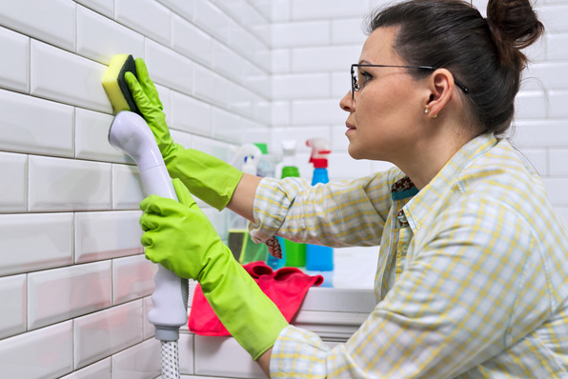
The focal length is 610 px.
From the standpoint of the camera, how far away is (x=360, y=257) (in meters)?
1.94

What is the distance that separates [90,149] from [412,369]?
594 millimetres

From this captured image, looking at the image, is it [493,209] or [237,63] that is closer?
[493,209]

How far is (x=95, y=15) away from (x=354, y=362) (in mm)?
680

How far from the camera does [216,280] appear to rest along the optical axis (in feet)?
2.97

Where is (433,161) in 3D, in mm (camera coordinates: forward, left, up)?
(1058, -257, 49)

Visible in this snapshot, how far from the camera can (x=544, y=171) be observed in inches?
74.8

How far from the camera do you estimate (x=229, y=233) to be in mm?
1529

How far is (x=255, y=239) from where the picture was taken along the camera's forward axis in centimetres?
131

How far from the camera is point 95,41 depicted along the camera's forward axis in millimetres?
991

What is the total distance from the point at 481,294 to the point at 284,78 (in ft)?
4.56

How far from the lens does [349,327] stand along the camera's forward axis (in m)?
1.21

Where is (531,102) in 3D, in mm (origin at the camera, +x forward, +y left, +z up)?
(1892, -760, 269)

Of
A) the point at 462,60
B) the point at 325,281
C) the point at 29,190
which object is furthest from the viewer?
the point at 325,281

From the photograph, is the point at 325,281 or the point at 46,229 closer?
the point at 46,229

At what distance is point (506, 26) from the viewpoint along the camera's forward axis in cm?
103

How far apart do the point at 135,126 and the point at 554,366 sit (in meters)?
0.73

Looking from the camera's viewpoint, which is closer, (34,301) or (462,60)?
(34,301)

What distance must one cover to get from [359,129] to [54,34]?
0.53 meters

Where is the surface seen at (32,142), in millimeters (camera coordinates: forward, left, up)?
(834, 348, 65)

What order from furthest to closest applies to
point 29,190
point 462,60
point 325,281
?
point 325,281
point 462,60
point 29,190

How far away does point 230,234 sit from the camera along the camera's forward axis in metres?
1.52

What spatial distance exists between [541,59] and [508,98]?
0.95 meters
